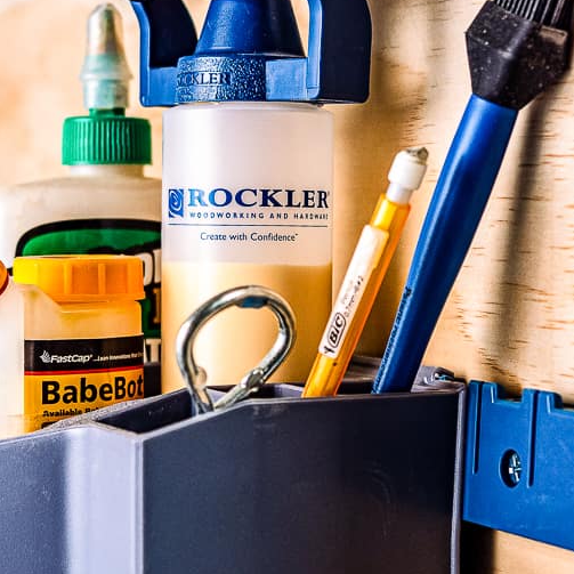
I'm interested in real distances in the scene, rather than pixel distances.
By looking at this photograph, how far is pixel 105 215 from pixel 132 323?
3.9 inches

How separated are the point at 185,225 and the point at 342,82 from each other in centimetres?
7

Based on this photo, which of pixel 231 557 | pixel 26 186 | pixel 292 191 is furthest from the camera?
pixel 26 186

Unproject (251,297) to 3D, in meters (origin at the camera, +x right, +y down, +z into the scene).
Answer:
(-0.01, 0.00, 0.36)

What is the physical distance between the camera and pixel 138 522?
34cm

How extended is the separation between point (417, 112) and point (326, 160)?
0.13 ft

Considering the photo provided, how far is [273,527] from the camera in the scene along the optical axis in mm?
360

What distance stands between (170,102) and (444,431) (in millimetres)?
168

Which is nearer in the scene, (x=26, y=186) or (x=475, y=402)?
(x=475, y=402)

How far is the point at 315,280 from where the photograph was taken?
0.44 metres

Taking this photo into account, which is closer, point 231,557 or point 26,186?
point 231,557

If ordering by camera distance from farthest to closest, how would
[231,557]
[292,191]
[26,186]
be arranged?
[26,186], [292,191], [231,557]

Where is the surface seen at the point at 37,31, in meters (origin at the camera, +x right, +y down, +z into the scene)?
(-0.16, -0.16, 0.78)

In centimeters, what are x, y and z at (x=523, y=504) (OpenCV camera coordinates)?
(7, 7, 38)

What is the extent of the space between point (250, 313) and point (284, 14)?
106 mm

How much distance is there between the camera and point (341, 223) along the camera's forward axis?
0.50 metres

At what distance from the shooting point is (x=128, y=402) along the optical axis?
39 centimetres

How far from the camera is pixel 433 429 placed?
0.39m

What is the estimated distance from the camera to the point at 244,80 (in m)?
0.42

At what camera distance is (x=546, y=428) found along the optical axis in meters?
0.37

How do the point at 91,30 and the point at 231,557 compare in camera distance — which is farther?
the point at 91,30

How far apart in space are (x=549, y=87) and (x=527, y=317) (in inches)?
2.9

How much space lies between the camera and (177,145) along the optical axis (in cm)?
43
